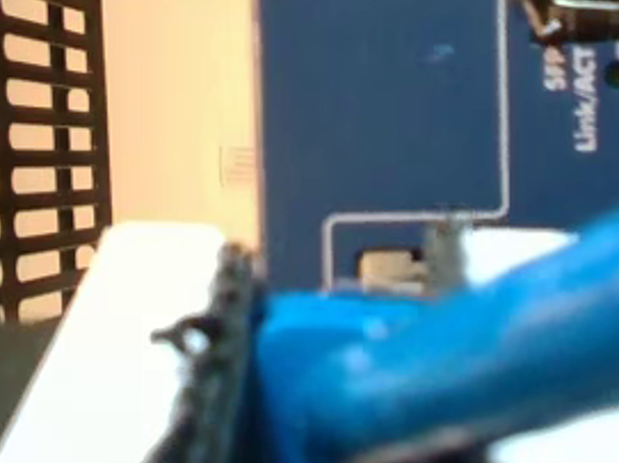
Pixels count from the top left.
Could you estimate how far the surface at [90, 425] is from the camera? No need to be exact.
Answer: Somewhere near 8 cm.
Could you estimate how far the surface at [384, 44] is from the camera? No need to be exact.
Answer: Somewhere near 12 cm.
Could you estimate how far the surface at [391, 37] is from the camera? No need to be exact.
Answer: Somewhere near 12 cm.
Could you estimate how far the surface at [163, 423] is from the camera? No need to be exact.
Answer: Somewhere near 8 cm.
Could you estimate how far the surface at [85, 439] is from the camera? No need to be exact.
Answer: Somewhere near 8 cm.
